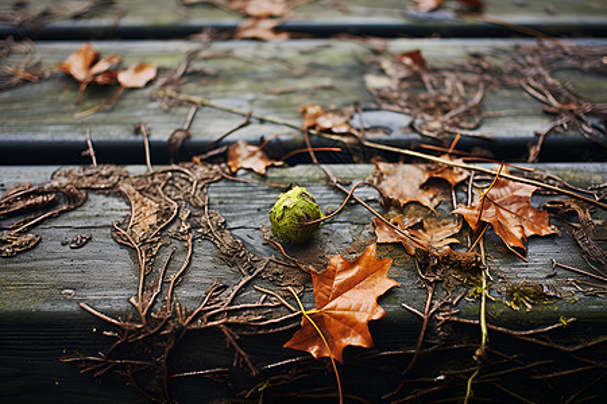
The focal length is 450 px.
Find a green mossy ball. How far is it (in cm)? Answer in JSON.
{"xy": [294, 216], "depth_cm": 29.4}
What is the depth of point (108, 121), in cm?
41.5
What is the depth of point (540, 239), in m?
0.315
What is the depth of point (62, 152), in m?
0.398
